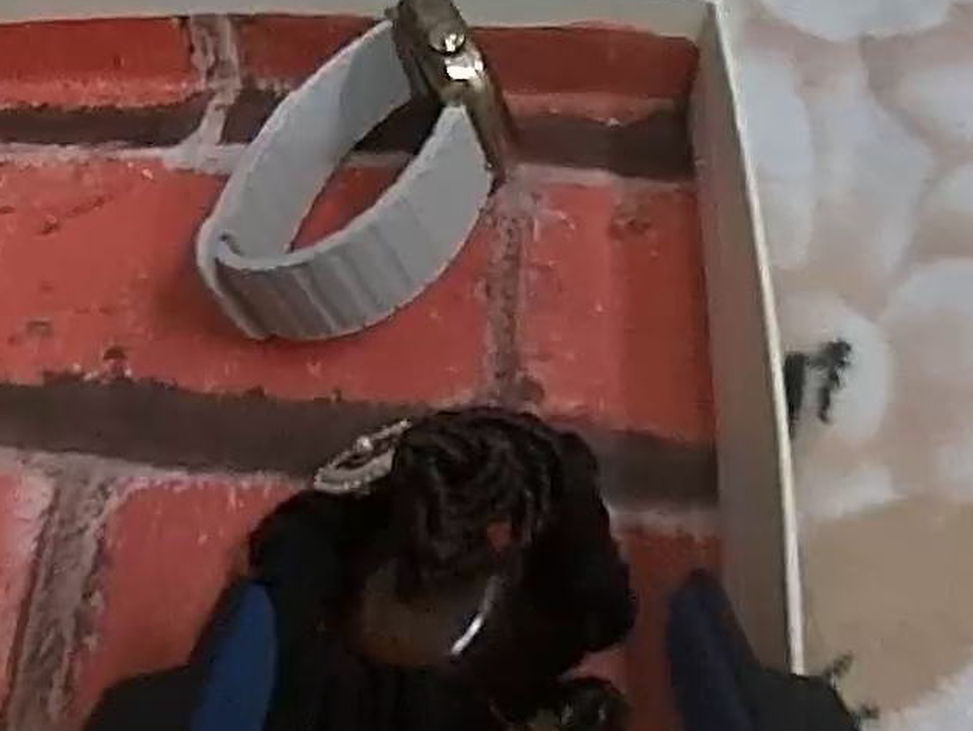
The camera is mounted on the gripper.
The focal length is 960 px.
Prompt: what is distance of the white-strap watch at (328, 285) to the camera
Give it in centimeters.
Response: 16.5

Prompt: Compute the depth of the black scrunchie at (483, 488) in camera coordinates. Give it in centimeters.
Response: 13.8

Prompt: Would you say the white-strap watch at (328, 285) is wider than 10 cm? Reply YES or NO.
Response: NO.

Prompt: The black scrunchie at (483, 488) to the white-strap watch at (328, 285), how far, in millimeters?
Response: 49

